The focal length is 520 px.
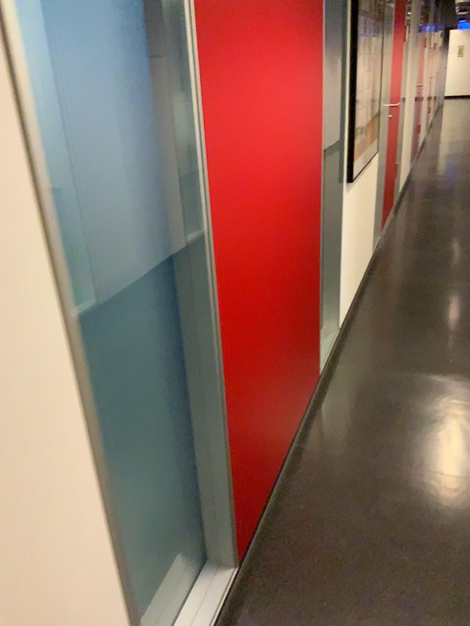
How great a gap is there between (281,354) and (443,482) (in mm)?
748

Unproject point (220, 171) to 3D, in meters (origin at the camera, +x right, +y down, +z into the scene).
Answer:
(-0.03, -0.29, 1.12)

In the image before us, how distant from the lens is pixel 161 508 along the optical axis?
1.24m

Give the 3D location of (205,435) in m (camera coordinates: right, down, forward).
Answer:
(-0.07, 0.32, 1.30)

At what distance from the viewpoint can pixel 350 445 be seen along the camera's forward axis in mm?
2061

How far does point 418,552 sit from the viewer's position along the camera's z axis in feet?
5.22

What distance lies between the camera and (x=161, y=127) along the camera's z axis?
3.41 feet

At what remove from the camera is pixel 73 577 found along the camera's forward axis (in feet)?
2.47

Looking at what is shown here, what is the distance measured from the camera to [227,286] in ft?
4.02

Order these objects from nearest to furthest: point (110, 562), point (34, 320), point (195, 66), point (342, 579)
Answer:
point (34, 320)
point (110, 562)
point (195, 66)
point (342, 579)

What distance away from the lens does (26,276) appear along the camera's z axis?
0.61 meters

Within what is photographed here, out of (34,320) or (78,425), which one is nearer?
(34,320)

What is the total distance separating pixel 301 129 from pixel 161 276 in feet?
2.91

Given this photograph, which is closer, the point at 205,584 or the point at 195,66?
the point at 195,66

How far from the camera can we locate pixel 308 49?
1677mm

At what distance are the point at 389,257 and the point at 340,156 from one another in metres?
1.87

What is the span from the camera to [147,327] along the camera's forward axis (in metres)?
1.11

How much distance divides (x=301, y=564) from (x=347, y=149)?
6.07 ft

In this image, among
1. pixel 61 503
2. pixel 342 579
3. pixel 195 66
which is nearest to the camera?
pixel 61 503

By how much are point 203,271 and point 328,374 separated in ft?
5.17

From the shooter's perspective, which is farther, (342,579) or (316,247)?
(316,247)

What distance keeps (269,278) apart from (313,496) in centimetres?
81

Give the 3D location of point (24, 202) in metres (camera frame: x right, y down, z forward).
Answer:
(-0.24, -0.12, 0.60)
